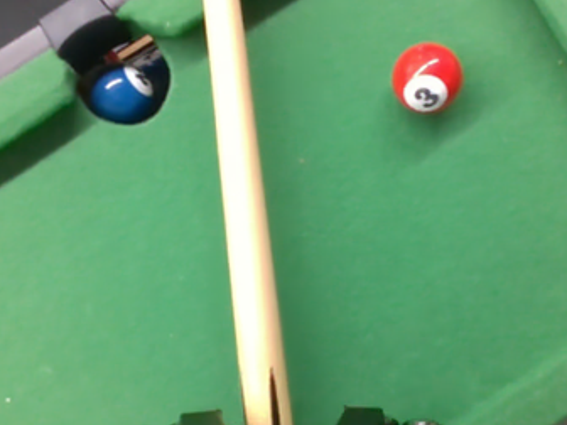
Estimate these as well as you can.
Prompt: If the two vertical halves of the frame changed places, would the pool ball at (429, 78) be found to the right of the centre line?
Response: no

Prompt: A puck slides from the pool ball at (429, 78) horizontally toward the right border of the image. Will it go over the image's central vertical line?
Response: no

